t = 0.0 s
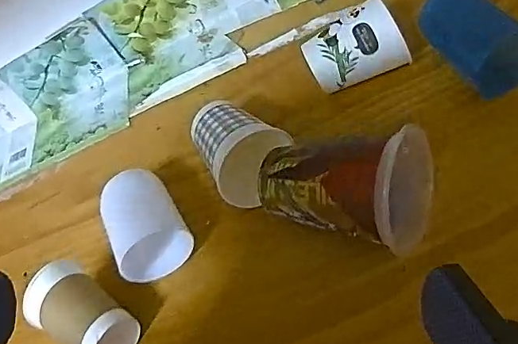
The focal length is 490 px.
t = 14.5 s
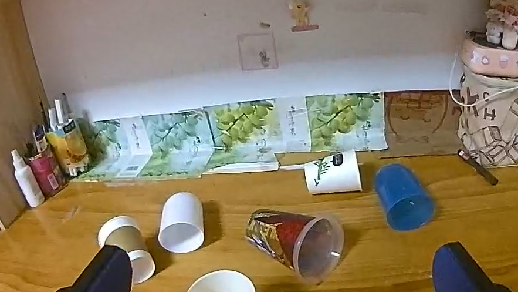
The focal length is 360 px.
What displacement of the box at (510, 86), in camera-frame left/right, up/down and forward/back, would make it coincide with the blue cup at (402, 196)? 0.211 m left, 0.167 m down and 0.038 m back
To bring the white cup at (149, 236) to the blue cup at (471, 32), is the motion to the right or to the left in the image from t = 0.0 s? Right
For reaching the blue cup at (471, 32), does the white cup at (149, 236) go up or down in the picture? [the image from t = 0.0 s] Up
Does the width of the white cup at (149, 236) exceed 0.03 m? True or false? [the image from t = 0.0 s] True
